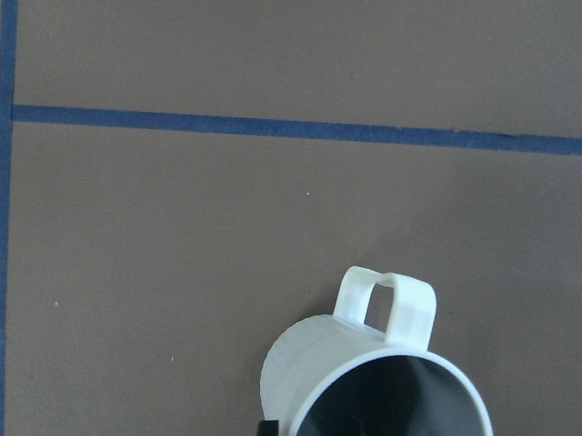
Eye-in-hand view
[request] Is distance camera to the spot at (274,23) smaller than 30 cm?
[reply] yes
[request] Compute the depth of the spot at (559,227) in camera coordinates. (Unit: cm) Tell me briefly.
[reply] Somewhere near 24.7 cm.
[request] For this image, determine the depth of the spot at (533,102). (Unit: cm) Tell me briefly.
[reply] Somewhere near 24.4 cm.
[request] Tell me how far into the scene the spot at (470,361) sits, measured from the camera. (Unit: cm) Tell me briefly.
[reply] 25.3 cm.
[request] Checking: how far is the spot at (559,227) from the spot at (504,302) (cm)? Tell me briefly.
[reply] approx 5.5 cm
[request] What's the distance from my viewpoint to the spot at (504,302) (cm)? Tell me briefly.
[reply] 25.0 cm.
